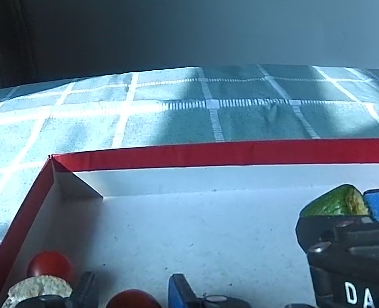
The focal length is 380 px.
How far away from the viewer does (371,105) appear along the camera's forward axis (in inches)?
15.79

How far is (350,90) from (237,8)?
0.64m

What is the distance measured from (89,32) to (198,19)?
344 mm

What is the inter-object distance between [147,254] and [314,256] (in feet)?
0.39

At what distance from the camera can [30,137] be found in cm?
35.6

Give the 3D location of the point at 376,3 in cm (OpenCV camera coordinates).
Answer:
(52.5, -41.8, 90.0)

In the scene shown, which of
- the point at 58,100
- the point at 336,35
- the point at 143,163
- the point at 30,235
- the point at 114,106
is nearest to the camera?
the point at 30,235

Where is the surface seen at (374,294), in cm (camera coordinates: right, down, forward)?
(4.9, 3.4, 8.5)

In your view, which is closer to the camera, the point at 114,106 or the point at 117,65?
the point at 114,106

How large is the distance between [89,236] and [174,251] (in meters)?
0.05

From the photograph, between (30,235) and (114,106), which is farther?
(114,106)

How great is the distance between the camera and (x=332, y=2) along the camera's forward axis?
93.6cm

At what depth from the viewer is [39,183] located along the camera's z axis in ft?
0.74

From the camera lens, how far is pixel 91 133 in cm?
35.9

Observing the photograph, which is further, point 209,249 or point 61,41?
point 61,41

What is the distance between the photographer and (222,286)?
0.18 meters

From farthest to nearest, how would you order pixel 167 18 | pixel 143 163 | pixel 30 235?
pixel 167 18
pixel 143 163
pixel 30 235

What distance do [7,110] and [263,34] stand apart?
79.0cm

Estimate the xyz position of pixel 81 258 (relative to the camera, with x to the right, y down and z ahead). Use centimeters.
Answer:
(-6.1, 5.9, 20.4)

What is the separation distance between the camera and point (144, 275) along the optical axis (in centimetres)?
19.2

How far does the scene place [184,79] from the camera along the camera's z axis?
19.62 inches

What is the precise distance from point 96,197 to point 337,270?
189 millimetres

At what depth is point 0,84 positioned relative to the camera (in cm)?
107.2
